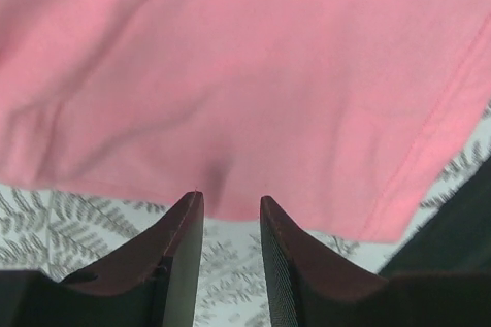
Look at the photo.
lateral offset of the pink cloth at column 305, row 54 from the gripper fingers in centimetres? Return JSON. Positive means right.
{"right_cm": 3.0}

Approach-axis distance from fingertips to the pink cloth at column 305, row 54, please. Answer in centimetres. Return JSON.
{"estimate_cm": 4.8}

